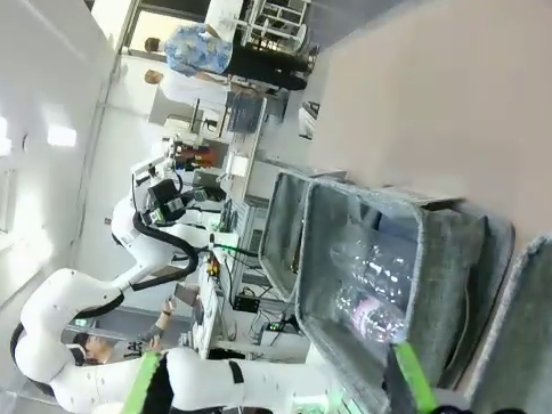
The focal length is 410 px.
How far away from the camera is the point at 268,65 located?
4.354 meters

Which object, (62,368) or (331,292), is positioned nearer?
(331,292)

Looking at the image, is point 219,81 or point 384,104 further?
point 219,81

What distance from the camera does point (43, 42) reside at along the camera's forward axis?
3039 mm

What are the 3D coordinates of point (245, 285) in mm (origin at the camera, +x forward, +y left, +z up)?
(2585, 193, -501)

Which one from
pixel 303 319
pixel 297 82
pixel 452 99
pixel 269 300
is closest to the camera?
pixel 452 99

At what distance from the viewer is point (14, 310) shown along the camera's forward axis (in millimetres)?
3378

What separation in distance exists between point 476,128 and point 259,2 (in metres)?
5.116

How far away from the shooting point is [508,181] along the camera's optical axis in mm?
371

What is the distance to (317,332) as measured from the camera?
56.8cm

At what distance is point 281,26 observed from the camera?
16.694ft

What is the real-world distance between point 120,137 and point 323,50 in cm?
319.6

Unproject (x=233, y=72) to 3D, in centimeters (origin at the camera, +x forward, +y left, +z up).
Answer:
(426.7, 45.5, 145.5)

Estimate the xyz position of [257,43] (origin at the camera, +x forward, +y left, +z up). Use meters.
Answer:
(4.998, 0.234, 2.094)

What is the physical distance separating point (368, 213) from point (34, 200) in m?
4.022

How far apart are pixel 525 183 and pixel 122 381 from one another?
821 millimetres

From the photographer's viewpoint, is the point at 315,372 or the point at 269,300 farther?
the point at 269,300

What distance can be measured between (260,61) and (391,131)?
3984 mm

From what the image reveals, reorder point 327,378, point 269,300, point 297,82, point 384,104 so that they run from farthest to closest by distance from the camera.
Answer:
point 297,82
point 269,300
point 327,378
point 384,104

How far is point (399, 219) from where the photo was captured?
1.794 ft

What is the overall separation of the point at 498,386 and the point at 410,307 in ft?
0.341

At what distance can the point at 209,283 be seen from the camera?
9.090ft

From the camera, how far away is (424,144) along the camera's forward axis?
53.6 centimetres
